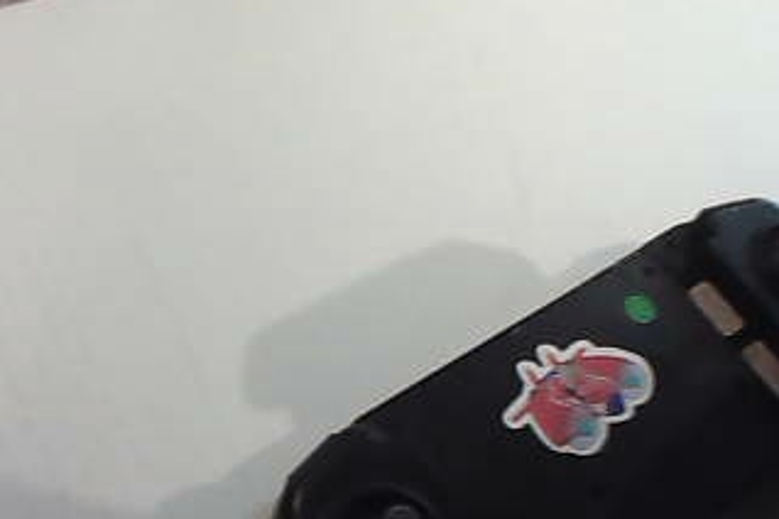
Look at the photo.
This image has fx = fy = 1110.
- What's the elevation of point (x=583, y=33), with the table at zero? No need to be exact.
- About 0 mm
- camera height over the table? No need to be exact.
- About 306 mm
